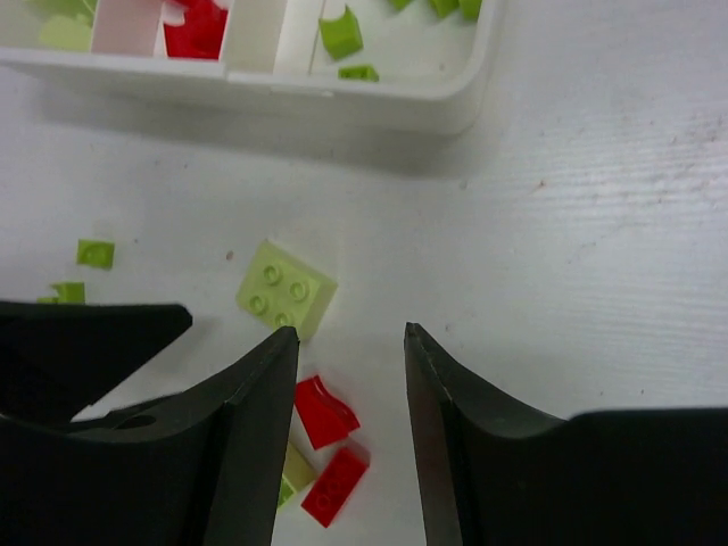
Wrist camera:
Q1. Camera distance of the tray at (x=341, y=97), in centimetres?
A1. 17.3 cm

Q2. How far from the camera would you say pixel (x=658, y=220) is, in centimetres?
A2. 17.3 cm

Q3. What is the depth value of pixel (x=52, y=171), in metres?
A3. 0.300 m

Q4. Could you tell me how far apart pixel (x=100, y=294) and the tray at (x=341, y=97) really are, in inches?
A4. 8.2 in

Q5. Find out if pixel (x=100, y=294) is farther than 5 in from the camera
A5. Yes

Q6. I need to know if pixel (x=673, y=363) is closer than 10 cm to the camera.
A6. No

